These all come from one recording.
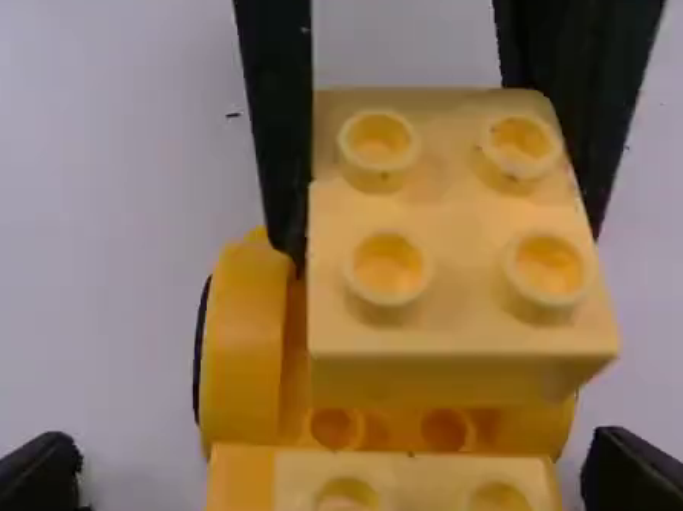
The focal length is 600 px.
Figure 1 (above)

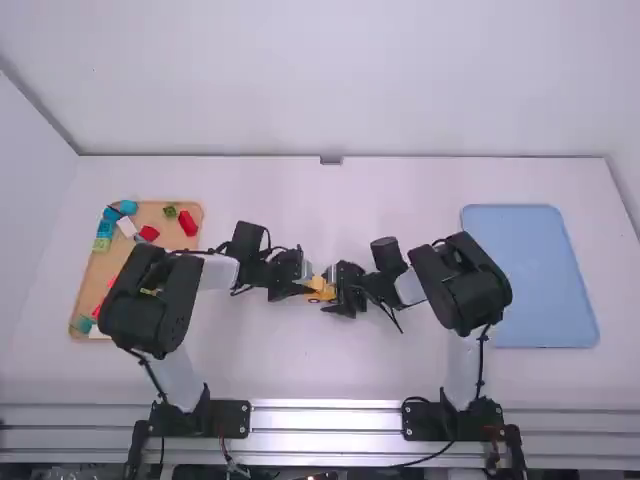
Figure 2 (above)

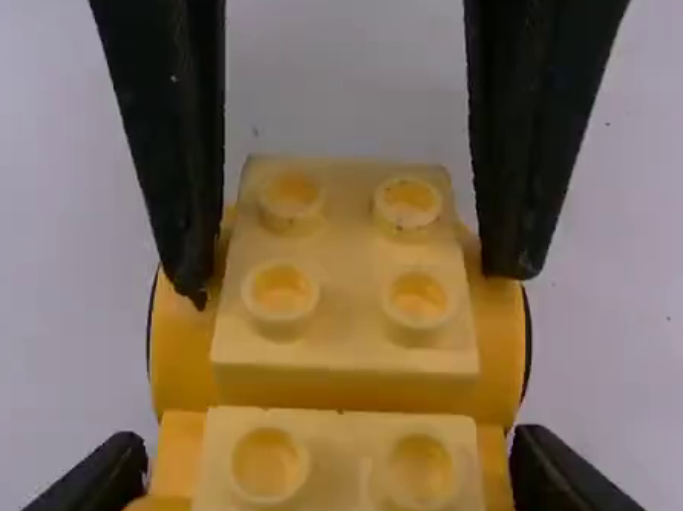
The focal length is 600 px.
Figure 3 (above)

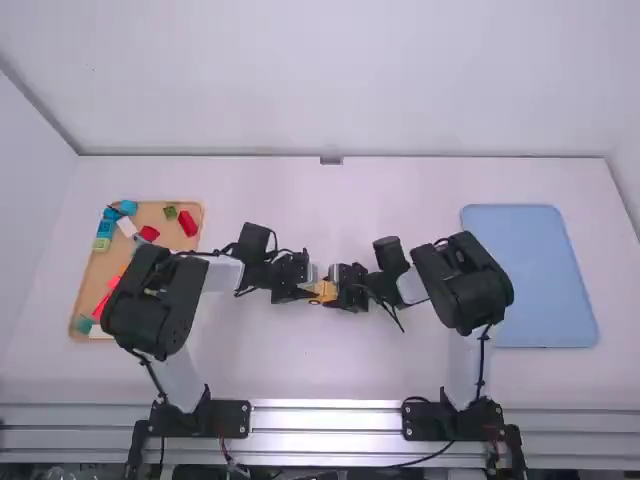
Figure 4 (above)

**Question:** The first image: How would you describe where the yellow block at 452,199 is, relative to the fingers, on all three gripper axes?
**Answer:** Right: 1.3 centimetres / up: 4.7 centimetres / back: 0.5 centimetres

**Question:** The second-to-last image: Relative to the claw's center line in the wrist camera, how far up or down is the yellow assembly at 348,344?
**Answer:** Up: 3.1 centimetres

